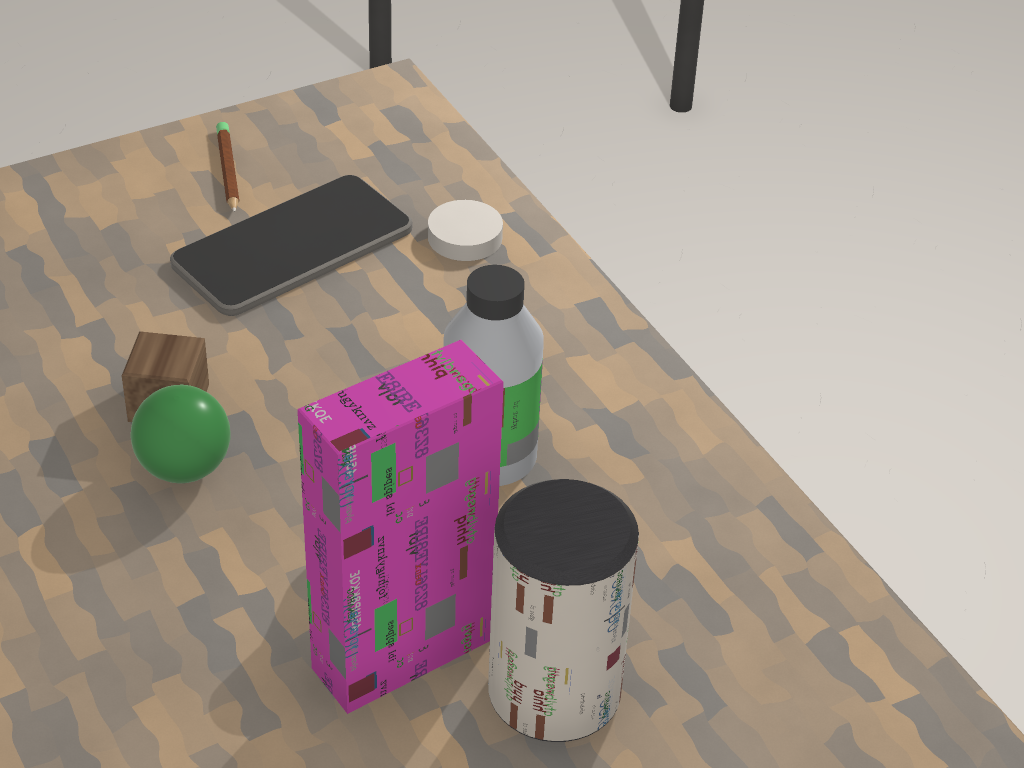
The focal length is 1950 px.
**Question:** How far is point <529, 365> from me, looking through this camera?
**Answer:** around 102.5 centimeters

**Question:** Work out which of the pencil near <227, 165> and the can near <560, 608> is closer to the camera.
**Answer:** the can

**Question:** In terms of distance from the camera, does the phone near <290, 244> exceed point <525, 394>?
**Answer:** yes

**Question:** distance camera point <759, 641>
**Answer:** around 99.9 centimeters

